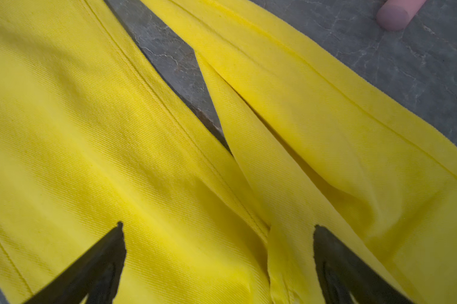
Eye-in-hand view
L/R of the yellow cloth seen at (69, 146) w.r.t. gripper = left
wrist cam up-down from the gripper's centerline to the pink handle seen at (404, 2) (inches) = up by 4.0
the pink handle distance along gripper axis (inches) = 5.5
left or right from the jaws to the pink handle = right
